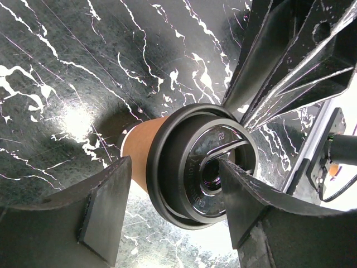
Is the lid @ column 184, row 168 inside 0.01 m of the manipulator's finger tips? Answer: No
